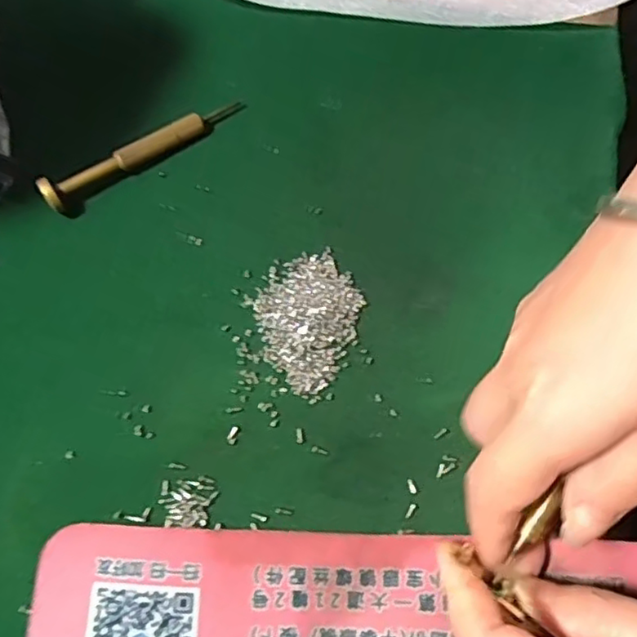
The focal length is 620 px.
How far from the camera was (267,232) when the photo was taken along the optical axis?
26.6cm

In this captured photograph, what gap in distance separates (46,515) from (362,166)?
19.2cm

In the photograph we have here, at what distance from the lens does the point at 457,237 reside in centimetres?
26.7

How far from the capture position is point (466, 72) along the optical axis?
0.292m

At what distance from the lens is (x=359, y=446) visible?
241 mm

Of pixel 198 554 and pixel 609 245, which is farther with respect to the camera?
pixel 198 554

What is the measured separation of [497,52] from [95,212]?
20.1 cm

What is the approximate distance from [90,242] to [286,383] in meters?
0.104

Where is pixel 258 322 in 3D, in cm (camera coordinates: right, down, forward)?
(-2.5, 0.2, 25.4)

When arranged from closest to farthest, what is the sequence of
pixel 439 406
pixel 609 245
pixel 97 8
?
1. pixel 609 245
2. pixel 439 406
3. pixel 97 8

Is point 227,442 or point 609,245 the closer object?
point 609,245

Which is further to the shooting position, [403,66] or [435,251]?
[403,66]

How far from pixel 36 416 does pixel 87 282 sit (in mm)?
57

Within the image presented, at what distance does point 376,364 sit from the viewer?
0.823ft

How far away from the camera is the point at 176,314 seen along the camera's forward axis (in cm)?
25.4

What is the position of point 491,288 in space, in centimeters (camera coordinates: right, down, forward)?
(7.2, -1.2, 25.9)

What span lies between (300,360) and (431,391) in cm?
5.4

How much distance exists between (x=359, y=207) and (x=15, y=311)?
0.493ft

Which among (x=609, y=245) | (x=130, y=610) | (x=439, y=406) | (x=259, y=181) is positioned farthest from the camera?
(x=259, y=181)

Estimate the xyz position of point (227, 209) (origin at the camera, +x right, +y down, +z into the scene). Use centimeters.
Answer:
(-4.0, -4.7, 26.9)

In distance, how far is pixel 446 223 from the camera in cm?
26.9

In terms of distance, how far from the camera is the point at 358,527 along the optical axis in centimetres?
23.2

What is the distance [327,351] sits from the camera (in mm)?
251
